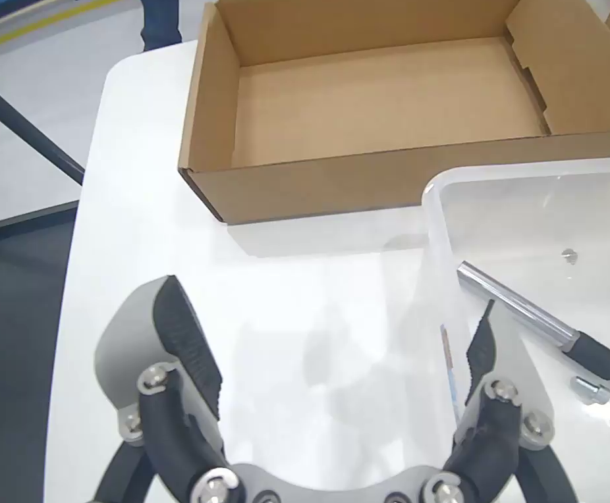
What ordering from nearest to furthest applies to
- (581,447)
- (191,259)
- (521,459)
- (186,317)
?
(521,459)
(186,317)
(581,447)
(191,259)

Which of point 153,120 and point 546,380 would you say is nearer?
point 546,380

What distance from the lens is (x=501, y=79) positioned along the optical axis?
315mm

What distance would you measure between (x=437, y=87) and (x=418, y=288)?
212 mm

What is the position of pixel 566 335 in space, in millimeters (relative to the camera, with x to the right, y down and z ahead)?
(173, 55, 193)

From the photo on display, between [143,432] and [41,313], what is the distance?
59.5 centimetres

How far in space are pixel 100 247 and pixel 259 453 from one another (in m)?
0.227

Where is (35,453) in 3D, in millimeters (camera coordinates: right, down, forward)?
(-370, 273, 386)

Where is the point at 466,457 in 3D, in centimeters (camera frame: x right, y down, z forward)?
(3.6, 4.5, 6.3)

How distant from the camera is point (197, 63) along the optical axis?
0.263 m

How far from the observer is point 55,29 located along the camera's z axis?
181.8 centimetres

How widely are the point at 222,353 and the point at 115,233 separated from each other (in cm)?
15.8

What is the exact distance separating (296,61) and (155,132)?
166mm

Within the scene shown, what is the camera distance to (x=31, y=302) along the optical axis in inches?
20.59

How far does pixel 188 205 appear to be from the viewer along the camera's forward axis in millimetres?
292

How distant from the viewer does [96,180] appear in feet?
1.059

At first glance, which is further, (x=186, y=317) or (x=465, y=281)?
(x=465, y=281)

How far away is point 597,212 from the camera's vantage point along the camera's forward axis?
21.2cm

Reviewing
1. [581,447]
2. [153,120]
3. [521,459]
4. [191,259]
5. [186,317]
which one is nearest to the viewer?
[521,459]

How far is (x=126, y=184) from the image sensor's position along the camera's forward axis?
0.315 meters

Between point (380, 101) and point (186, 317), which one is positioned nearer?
point (186, 317)

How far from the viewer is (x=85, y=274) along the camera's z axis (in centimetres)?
27.7

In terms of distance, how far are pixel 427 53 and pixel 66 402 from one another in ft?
1.514
